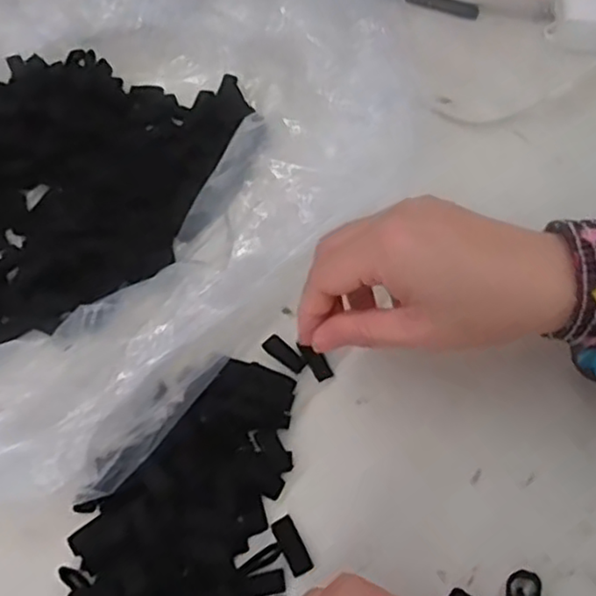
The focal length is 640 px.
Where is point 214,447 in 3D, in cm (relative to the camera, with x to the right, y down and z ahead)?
(-3.9, 7.1, 32.3)

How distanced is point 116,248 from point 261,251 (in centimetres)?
10.6

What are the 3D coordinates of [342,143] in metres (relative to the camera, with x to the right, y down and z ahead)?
(0.027, -0.093, 0.377)

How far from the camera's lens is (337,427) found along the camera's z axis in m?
0.33

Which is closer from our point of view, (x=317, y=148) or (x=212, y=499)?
(x=212, y=499)

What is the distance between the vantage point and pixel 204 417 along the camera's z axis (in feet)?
1.08

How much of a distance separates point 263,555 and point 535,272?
0.18 metres

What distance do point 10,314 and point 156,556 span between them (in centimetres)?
17.0

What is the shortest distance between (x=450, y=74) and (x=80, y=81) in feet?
0.84

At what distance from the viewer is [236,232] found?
32.5 centimetres

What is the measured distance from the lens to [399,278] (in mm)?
264

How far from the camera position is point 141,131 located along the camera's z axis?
1.467 feet

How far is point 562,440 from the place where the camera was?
30.2 centimetres

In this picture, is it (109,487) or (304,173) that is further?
(304,173)

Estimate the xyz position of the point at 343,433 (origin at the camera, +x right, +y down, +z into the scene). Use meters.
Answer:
(0.024, 0.068, 0.329)

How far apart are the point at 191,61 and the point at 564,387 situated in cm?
34.2

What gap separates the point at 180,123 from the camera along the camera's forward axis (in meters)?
0.44

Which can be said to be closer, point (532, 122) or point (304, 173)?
point (304, 173)

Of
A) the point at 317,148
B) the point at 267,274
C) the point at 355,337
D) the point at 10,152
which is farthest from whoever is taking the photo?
the point at 10,152

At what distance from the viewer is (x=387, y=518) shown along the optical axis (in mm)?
308

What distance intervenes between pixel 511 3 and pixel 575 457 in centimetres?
34.8

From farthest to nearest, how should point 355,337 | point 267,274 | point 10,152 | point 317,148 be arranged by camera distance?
point 10,152 → point 317,148 → point 267,274 → point 355,337

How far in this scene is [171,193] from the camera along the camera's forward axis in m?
0.40
